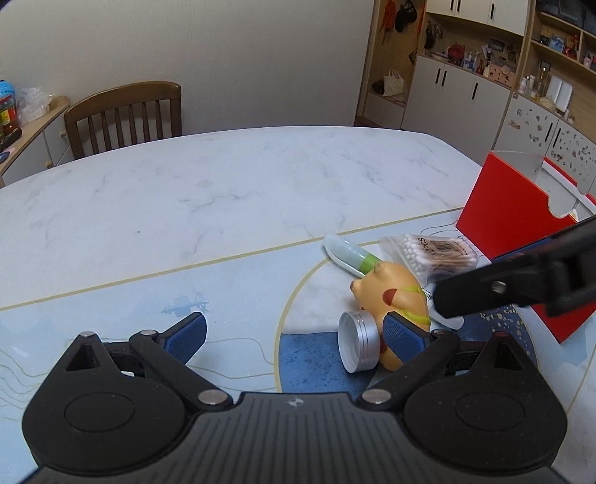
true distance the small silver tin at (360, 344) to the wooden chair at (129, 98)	41.2 inches
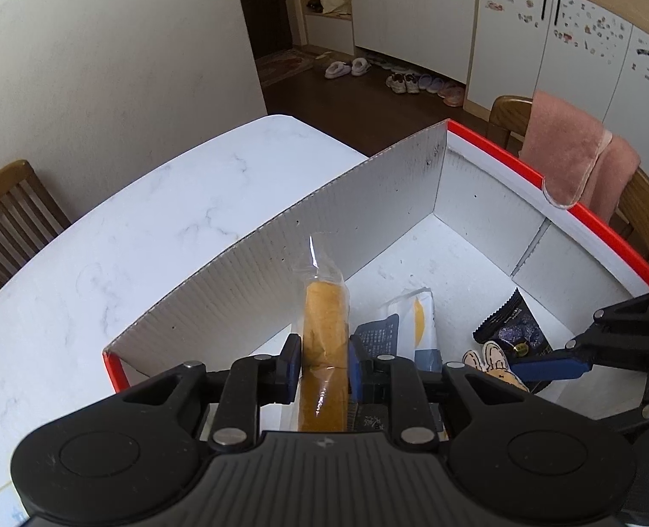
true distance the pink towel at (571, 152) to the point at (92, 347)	26.7 inches
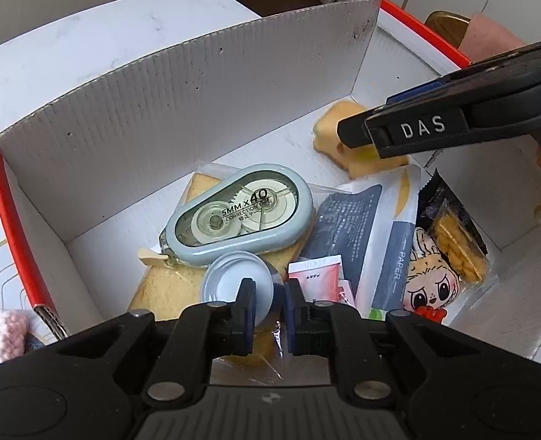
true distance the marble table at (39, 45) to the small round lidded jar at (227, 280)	14.8 inches
